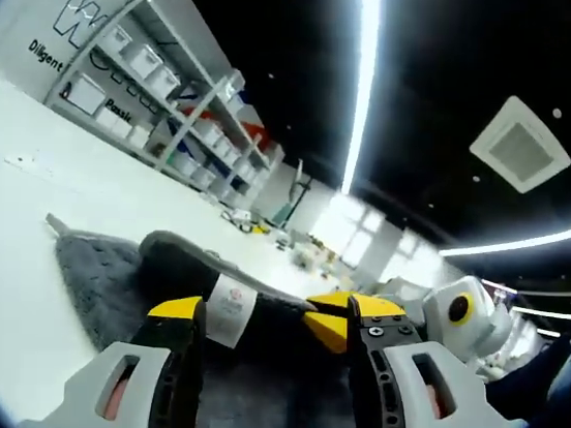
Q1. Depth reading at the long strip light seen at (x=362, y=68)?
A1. ~1.71m.

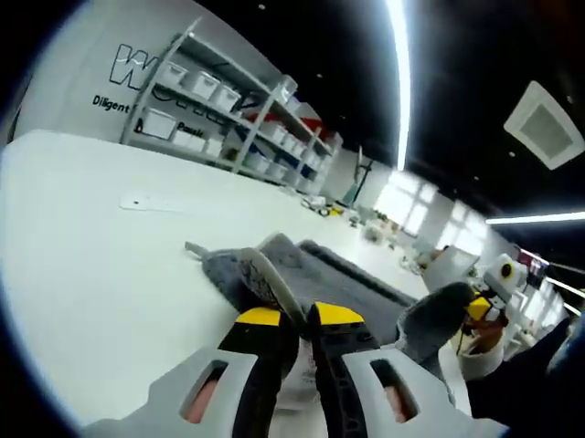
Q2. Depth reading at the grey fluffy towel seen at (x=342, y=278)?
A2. ~0.35m.

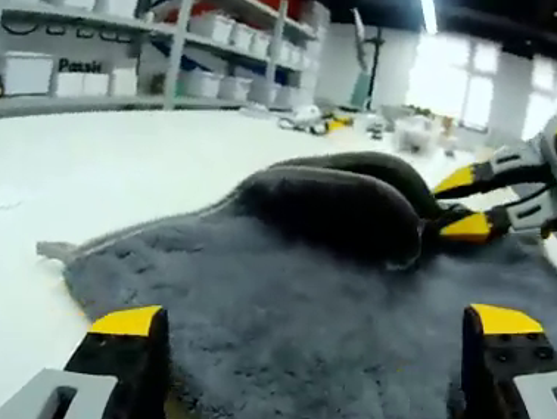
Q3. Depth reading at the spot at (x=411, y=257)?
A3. ~0.22m.

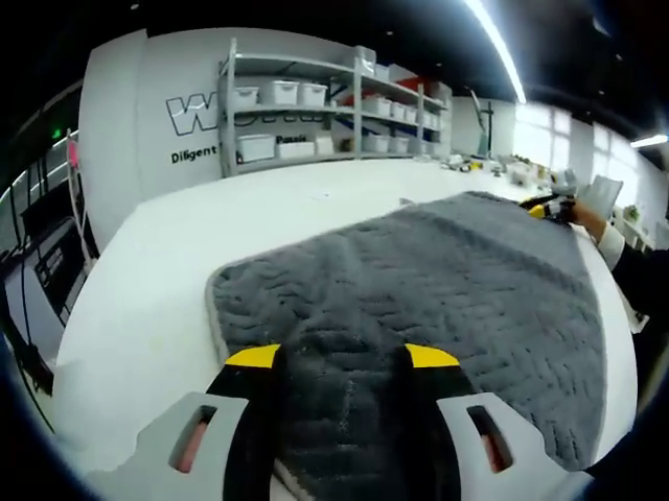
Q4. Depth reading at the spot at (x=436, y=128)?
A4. ~3.59m.

